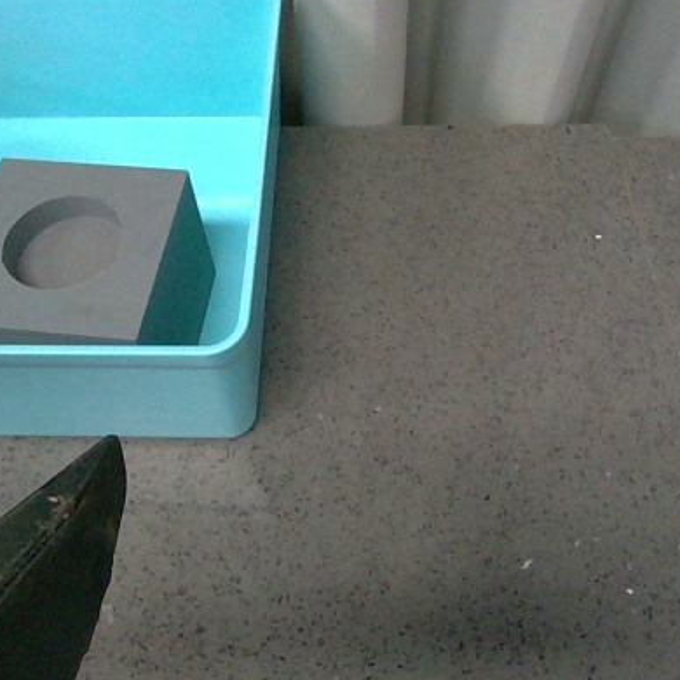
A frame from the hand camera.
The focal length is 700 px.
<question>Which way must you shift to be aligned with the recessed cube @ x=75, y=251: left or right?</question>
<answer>left</answer>
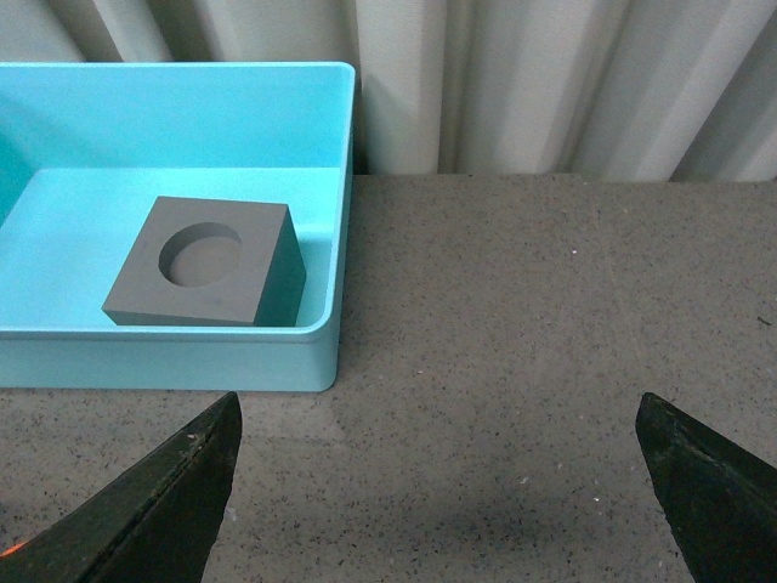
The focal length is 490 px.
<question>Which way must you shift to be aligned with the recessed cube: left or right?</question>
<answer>left</answer>
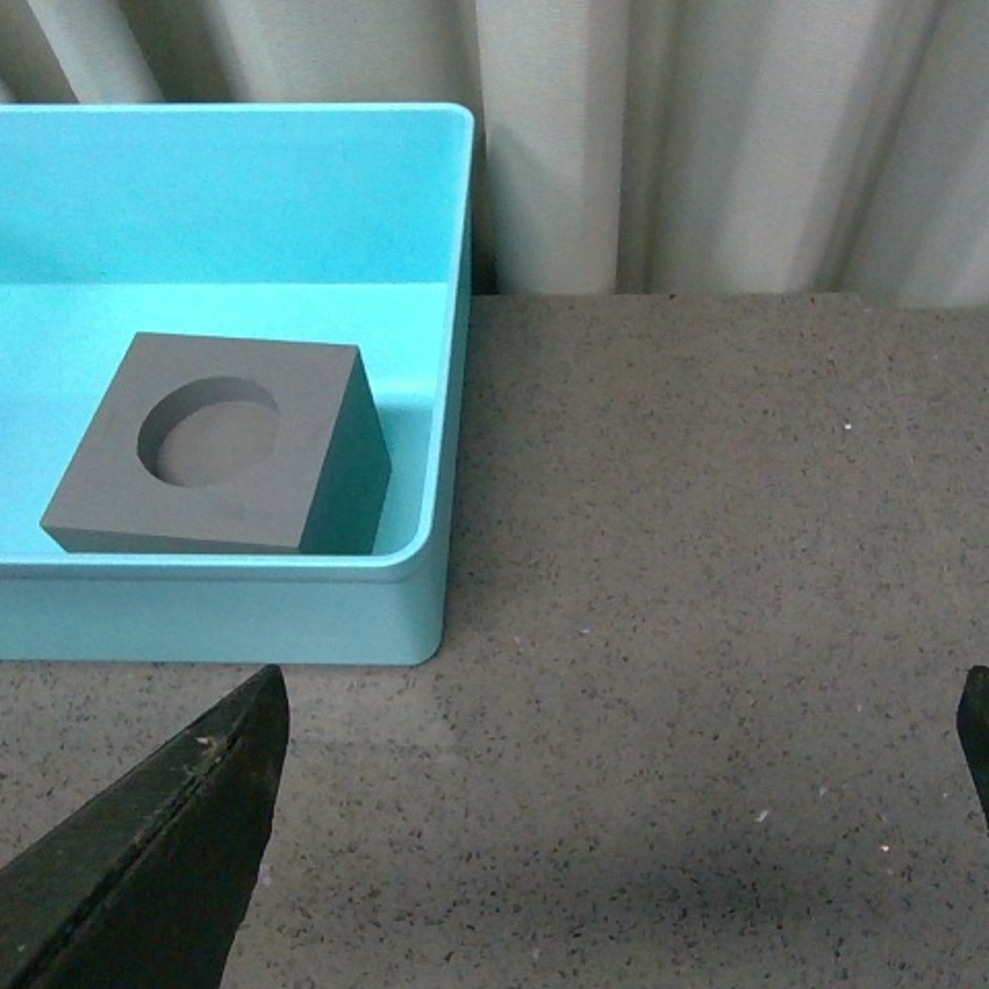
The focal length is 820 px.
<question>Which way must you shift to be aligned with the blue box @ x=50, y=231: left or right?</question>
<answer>left</answer>
